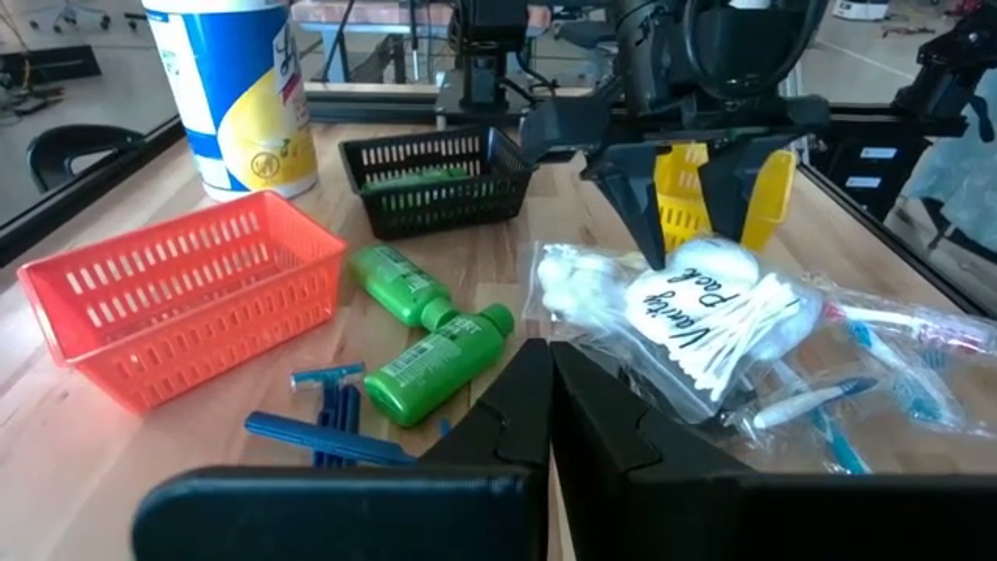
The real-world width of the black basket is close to 14.8 centimeters.
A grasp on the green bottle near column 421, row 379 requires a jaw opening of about 3.5 centimeters.
